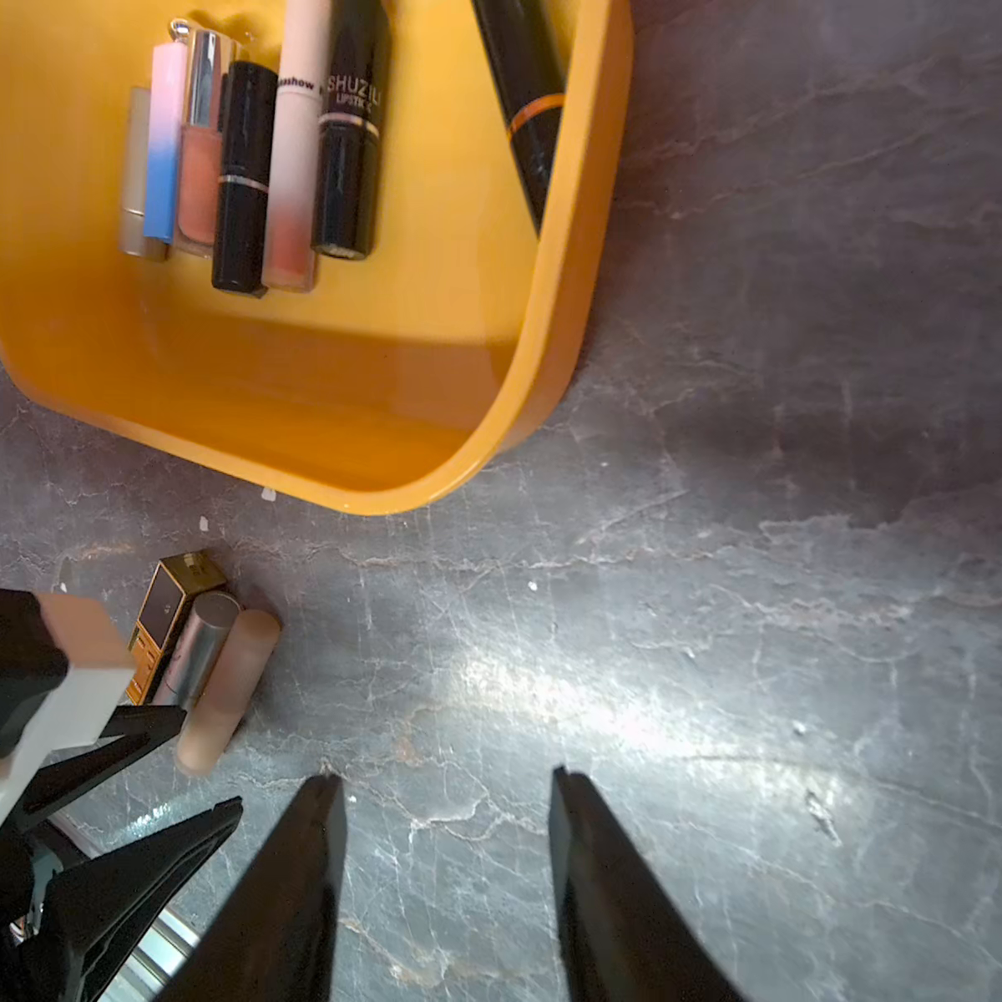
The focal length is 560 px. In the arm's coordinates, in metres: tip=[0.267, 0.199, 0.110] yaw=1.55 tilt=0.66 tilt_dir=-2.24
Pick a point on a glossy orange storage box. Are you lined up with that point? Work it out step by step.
Glossy orange storage box: pixel (353, 394)
Going straight down, the gripper lands at: (608, 637)
Error right in the image ≈ -0.098 m
Error up in the image ≈ 0.074 m
Image right, in the arm's axes = (cos(yaw), sin(yaw)) = (cos(1.55), sin(1.55)) = (0.021, 1.000)
Image up, in the arm's axes = (-sin(yaw), cos(yaw)) = (-1.000, 0.021)
Move = error right · image right + error up · image up = -0.098 · (0.021, 1.000) + 0.074 · (-1.000, 0.021) = (-0.076, -0.096) m
Target = tip + move = (0.267, 0.199) + (-0.076, -0.096) = (0.191, 0.103) m
Distance to move = √((-0.076)² + (-0.096)²) = 0.122 m
Lined up (within 0.02 m)? 0.122 ≥ 0.02, so no
